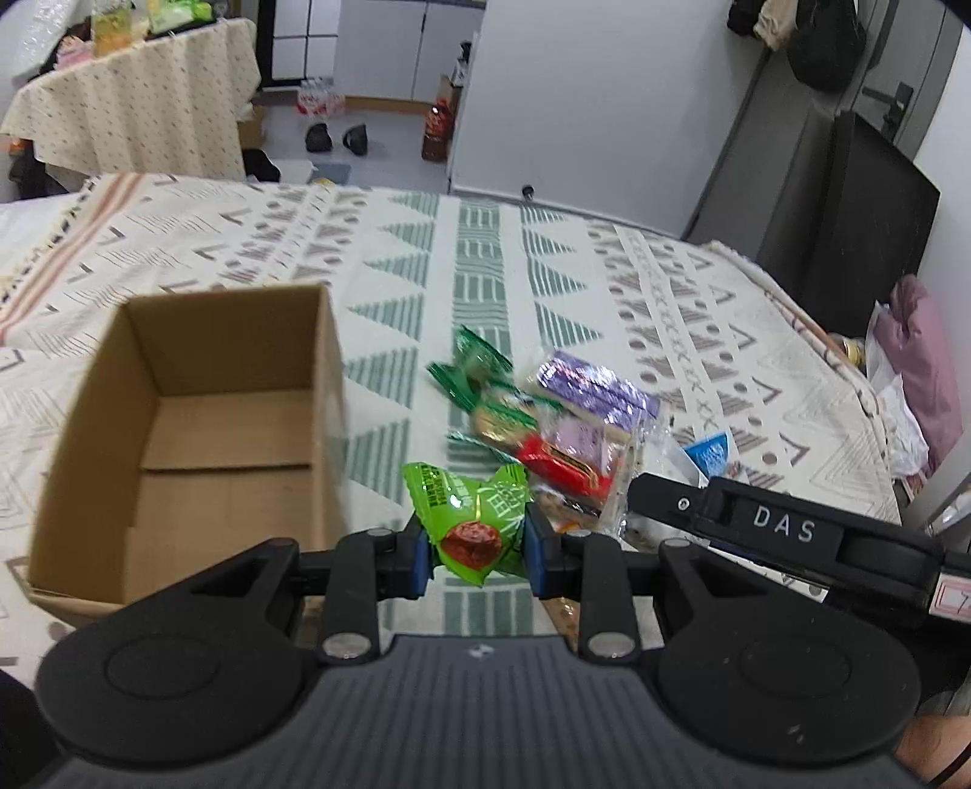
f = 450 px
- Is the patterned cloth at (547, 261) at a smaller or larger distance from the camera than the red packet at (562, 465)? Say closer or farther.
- farther
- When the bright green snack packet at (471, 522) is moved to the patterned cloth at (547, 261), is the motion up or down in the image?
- up
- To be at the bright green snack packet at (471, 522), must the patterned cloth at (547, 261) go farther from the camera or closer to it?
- closer
